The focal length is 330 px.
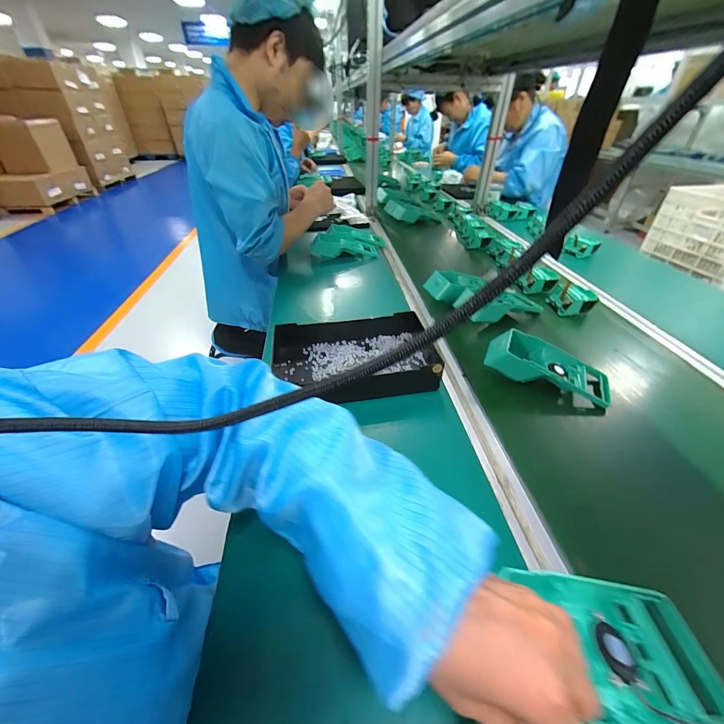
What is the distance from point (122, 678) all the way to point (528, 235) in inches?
54.77

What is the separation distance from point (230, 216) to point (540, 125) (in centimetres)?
142.0

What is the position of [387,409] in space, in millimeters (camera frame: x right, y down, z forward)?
(39, 73, 499)

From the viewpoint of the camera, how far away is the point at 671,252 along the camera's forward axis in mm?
1504

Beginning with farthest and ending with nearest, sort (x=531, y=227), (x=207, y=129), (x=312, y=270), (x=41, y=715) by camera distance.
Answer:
(x=531, y=227)
(x=312, y=270)
(x=207, y=129)
(x=41, y=715)

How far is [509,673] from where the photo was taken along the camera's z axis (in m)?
0.16

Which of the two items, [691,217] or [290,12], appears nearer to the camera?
[290,12]

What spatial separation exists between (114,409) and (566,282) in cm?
85.4

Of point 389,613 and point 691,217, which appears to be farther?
point 691,217

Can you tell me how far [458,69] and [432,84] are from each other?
0.09m

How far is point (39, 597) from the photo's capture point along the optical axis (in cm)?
16.1

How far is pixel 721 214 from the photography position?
53.47 inches

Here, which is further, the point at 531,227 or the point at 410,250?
the point at 410,250

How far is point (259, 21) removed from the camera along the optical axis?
2.526 feet

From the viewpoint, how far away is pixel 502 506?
0.37 metres

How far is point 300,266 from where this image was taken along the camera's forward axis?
97.4 cm

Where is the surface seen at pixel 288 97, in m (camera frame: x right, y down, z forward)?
(-0.199, -0.713, 0.882)

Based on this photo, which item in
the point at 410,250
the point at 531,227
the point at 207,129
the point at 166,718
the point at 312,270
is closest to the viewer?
the point at 166,718

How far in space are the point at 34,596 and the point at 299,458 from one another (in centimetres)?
14.7

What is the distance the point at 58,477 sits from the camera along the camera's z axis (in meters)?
0.18

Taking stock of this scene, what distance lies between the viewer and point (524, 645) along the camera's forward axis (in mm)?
163

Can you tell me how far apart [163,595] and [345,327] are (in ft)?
1.47

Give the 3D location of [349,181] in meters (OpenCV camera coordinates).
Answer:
(-0.073, -1.018, 1.847)
